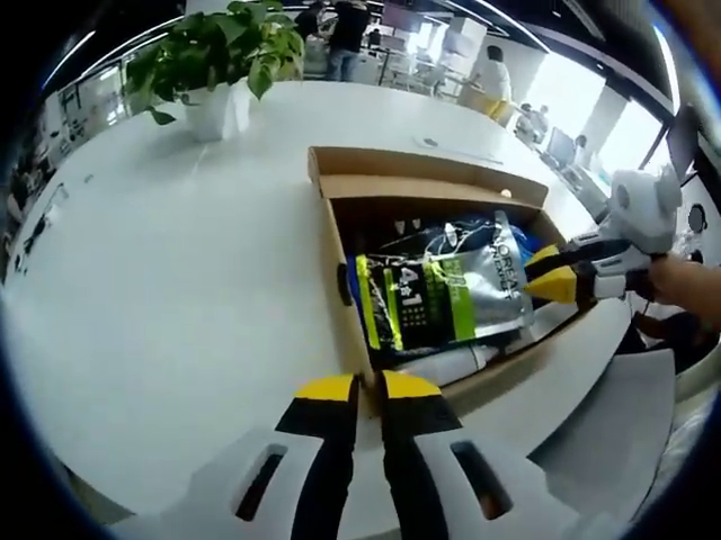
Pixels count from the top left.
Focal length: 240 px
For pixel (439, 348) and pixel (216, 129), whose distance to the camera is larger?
Pixel (216, 129).
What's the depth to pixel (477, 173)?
Approximately 379 millimetres.
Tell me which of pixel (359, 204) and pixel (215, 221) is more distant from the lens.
Pixel (215, 221).
